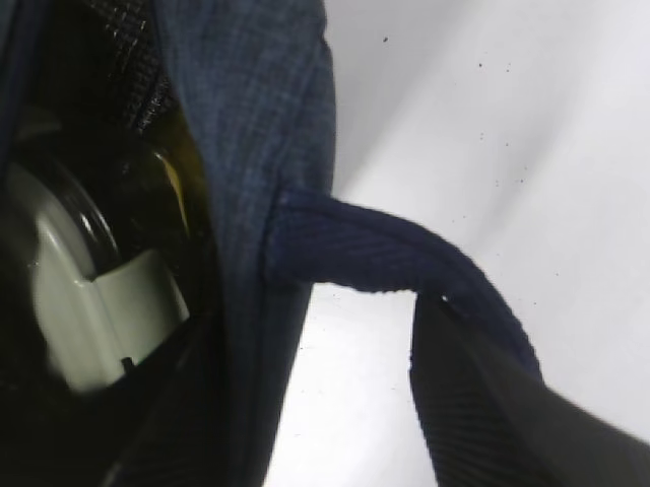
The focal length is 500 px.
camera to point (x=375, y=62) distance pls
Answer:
0.254 metres
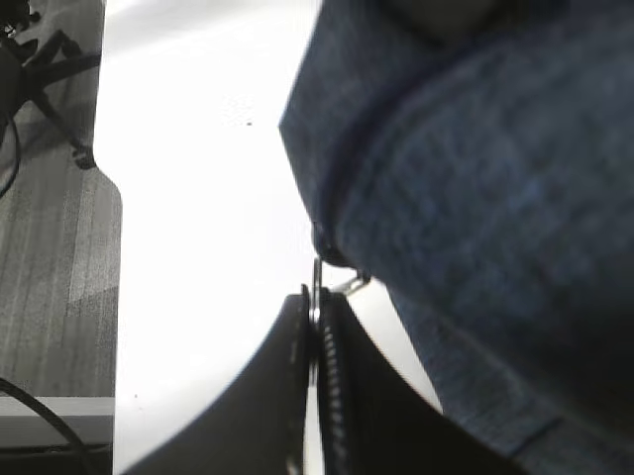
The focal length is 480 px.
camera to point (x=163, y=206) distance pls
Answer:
0.306 metres
